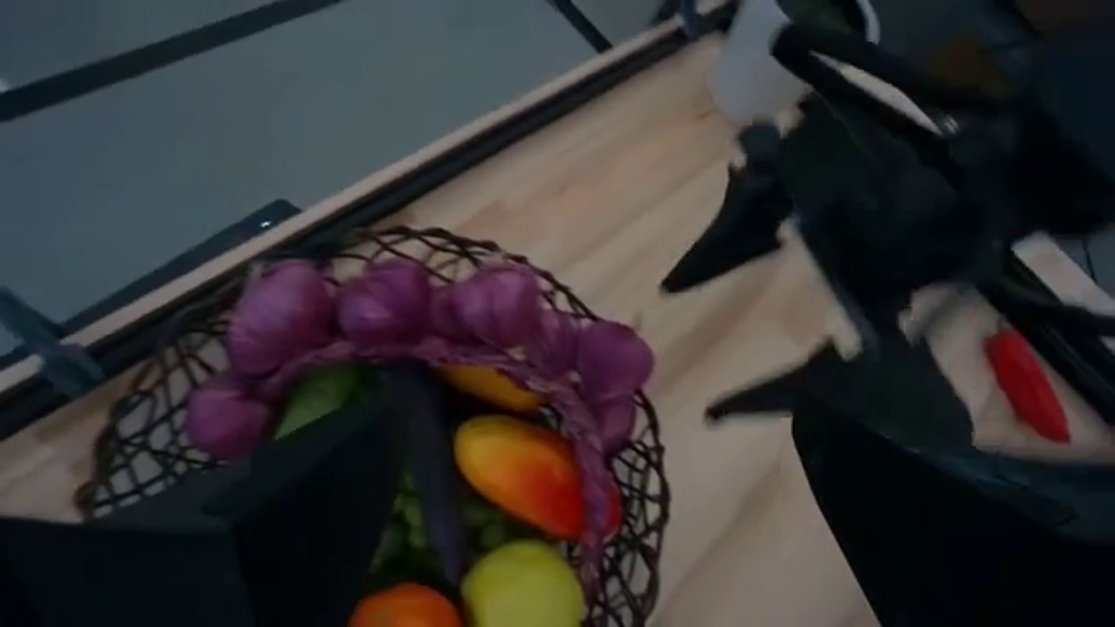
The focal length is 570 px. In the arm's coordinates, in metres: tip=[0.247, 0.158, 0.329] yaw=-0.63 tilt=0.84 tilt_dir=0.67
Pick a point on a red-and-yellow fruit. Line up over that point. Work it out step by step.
Red-and-yellow fruit: at (516, 462)
Spot straight below the gripper: (457, 535)
Offset right in the image ≈ 0.029 m
Offset up in the image ≈ 0.040 m
Image right, in the arm's axes = (cos(yaw), sin(yaw)) = (cos(-0.63), sin(-0.63)) = (0.808, -0.589)
Image up, in the arm's axes = (-sin(yaw), cos(yaw)) = (0.589, 0.808)
Move = offset right × image right + offset up × image up = 0.029 × (0.808, -0.589) + 0.040 × (0.589, 0.808) = (0.047, 0.015) m
New position = tip + move = (0.247, 0.158) + (0.047, 0.015) = (0.294, 0.173) m
Length of the move = √(0.047² + 0.015²) = 0.049 m
Already lined up (within 0.02 m)? 0.049 ≥ 0.02, so no
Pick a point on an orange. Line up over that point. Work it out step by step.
Orange: at (478, 380)
Spot straight below the gripper: (457, 535)
Offset right in the image ≈ 0.005 m
Offset up in the image ≈ 0.097 m
Image right, in the arm's axes = (cos(yaw), sin(yaw)) = (cos(-0.63), sin(-0.63)) = (0.808, -0.589)
Image up, in the arm's axes = (-sin(yaw), cos(yaw)) = (0.589, 0.808)
Move = offset right × image right + offset up × image up = 0.005 × (0.808, -0.589) + 0.097 × (0.589, 0.808) = (0.061, 0.075) m
New position = tip + move = (0.247, 0.158) + (0.061, 0.075) = (0.308, 0.233) m
Length of the move = √(0.061² + 0.075²) = 0.097 m
Already lined up (within 0.02 m)? 0.097 ≥ 0.02, so no
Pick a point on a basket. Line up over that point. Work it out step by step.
Basket: at (145, 455)
Spot straight below the gripper: (457, 535)
Offset right in the image ≈ -0.188 m
Offset up in the image ≈ 0.044 m
Image right, in the arm's axes = (cos(yaw), sin(yaw)) = (cos(-0.63), sin(-0.63)) = (0.808, -0.589)
Image up, in the arm's axes = (-sin(yaw), cos(yaw)) = (0.589, 0.808)
Move = offset right × image right + offset up × image up = -0.188 × (0.808, -0.589) + 0.044 × (0.589, 0.808) = (-0.126, 0.146) m
New position = tip + move = (0.247, 0.158) + (-0.126, 0.146) = (0.121, 0.304) m
Length of the move = √((-0.126)² + 0.146²) = 0.193 m
Already lined up (within 0.02 m)? 0.193 ≥ 0.02, so no
